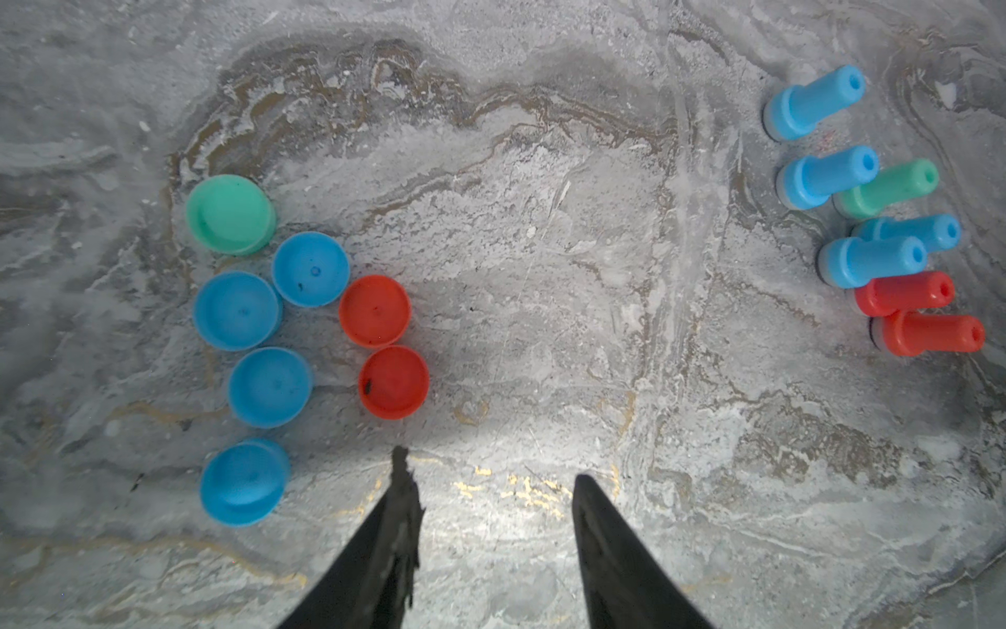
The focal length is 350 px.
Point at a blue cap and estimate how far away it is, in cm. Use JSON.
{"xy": [246, 475], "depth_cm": 12.3}
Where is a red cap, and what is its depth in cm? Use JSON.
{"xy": [393, 383], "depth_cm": 13.8}
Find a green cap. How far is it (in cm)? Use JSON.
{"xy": [228, 210], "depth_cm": 12.6}
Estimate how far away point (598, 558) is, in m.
0.07
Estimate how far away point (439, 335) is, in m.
0.15
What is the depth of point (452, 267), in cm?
15.1
